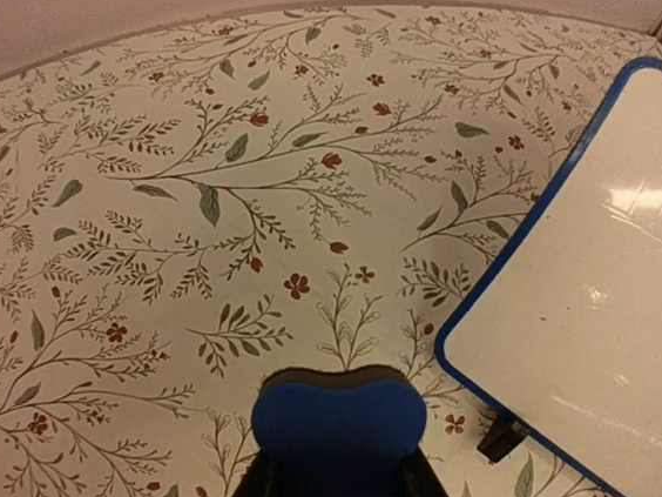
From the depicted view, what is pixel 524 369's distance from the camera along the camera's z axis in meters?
0.205

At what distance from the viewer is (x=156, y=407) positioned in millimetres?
221

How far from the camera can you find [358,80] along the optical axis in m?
0.350

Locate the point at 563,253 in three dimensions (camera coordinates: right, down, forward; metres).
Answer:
(0.120, 0.002, 0.183)

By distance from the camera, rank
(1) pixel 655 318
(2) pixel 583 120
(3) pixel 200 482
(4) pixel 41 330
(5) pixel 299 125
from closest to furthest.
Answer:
1. (1) pixel 655 318
2. (3) pixel 200 482
3. (4) pixel 41 330
4. (5) pixel 299 125
5. (2) pixel 583 120

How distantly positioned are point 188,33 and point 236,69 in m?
0.096

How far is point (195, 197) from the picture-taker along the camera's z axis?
11.27 inches

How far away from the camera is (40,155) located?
30.0cm

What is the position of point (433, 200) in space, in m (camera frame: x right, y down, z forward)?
(0.078, -0.037, 0.296)

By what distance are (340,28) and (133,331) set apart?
0.356m

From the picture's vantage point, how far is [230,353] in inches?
9.44

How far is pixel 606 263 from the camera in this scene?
6.81 inches

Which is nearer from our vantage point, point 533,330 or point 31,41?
point 533,330

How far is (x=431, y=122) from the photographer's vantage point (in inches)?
13.08

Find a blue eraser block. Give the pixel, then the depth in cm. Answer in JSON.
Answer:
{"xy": [339, 420], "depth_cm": 7.6}

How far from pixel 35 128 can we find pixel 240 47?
0.740ft

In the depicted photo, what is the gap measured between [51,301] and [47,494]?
13.9 cm

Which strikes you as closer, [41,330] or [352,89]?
[41,330]
